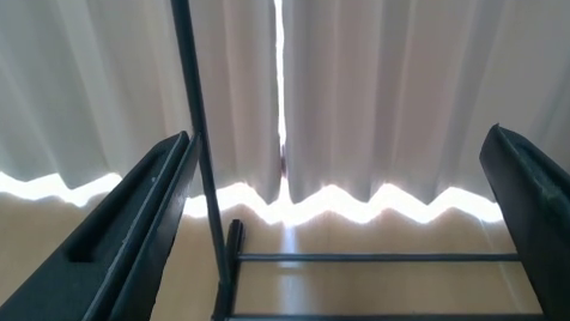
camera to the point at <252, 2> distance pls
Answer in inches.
30.5 in
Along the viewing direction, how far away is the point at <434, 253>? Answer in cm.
89.3 cm
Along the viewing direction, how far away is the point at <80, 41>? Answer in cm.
89.4 cm
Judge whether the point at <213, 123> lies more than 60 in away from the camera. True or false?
False
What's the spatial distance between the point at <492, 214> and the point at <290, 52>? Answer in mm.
669 mm
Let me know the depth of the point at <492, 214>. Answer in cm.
97.9 cm
